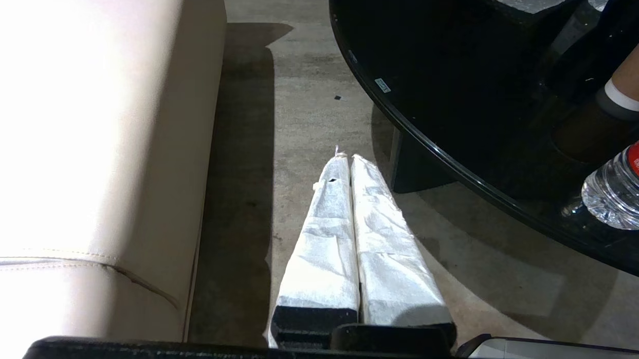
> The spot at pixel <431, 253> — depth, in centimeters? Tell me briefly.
The spot at pixel <431, 253> lies at roughly 75.0 cm from the camera.
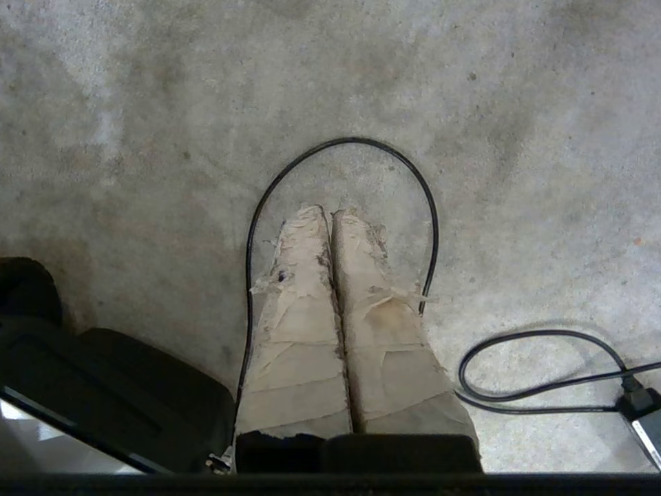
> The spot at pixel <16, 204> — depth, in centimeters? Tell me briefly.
The spot at pixel <16, 204> lies at roughly 46.3 cm from the camera.
